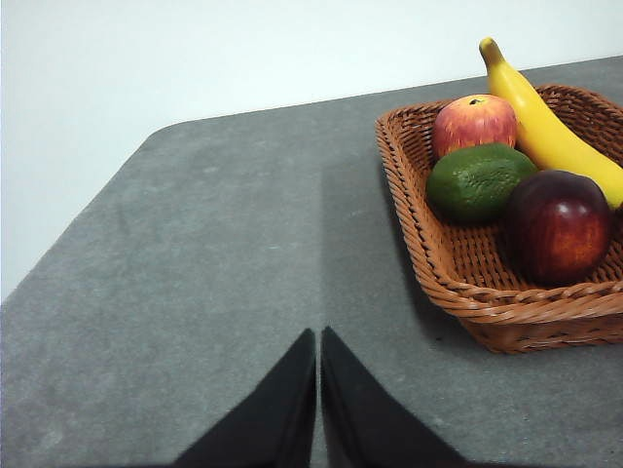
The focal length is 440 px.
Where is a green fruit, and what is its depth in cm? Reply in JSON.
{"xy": [470, 184], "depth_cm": 31.1}
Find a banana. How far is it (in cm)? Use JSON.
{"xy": [548, 141], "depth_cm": 35.0}
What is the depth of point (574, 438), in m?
0.206
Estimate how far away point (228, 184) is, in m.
0.495
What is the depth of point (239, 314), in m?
0.311
